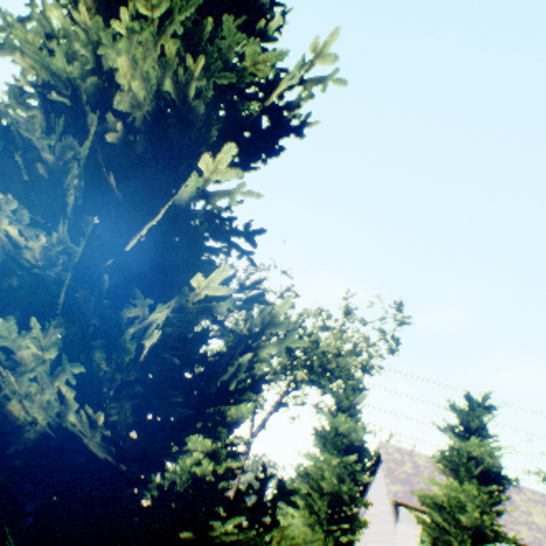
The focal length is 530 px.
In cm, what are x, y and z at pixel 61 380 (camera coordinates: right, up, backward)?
(-139, -70, -327)

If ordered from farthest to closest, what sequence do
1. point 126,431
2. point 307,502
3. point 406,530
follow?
point 406,530 → point 307,502 → point 126,431

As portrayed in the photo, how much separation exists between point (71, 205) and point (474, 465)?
24169 mm

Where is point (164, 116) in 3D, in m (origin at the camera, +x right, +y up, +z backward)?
(-0.99, 1.40, -4.59)

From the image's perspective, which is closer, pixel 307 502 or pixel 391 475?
pixel 307 502

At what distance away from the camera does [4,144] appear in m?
4.88

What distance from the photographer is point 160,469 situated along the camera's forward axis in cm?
445

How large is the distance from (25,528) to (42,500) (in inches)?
18.7

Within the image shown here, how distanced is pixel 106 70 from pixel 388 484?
3456 centimetres

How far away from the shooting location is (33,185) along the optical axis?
171 inches

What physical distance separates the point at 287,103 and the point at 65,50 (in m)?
2.36

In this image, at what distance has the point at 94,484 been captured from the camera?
4210mm

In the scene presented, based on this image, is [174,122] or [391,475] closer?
[174,122]

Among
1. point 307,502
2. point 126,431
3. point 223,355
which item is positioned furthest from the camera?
point 307,502

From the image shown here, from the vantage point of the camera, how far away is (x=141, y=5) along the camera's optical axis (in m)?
4.10

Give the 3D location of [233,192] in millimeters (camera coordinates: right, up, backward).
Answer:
(-356, 673, -4363)

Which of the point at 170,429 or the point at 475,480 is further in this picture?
the point at 475,480

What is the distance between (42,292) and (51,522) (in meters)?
2.12

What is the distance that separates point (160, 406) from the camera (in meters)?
4.07

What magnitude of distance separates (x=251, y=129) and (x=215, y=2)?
1.64m

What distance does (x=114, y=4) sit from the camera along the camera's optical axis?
16.6 ft

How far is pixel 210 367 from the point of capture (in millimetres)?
4630

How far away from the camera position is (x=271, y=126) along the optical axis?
579 centimetres
